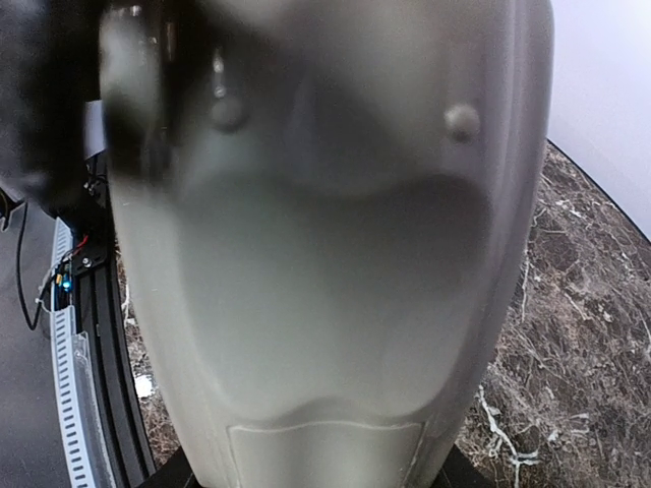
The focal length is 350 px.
Input: pixel (33, 289) further from lens than pixel (70, 474)
Format: JSON
Output: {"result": true}
Input: Depth comparison between pixel (68, 311) and pixel (210, 378): which is farther? Format: JSON
Output: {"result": "pixel (68, 311)"}
Input: How far do you reckon pixel (436, 472) is from pixel (210, 378)? (Unit: centimeters) Format: JSON
Output: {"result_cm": 5.5}
Input: Which one is closer up, pixel (163, 122) or pixel (436, 472)? Format: JSON
Output: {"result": "pixel (163, 122)"}
Input: How far does the camera sit from pixel (569, 383)? (Unit: centimeters) Format: JSON
Output: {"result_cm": 28.4}
